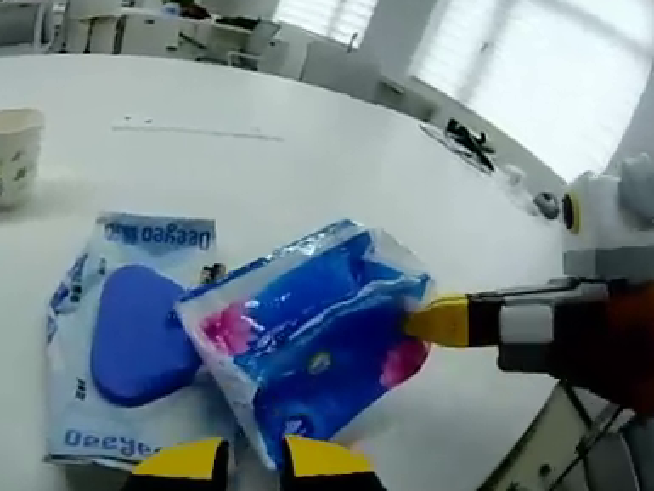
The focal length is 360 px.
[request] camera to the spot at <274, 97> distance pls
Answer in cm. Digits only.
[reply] 87.5
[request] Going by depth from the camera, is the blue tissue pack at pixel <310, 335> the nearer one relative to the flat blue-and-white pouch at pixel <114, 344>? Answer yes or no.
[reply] yes
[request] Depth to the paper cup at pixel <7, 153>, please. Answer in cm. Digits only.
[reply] 20.7
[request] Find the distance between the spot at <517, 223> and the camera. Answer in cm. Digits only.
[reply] 95.9
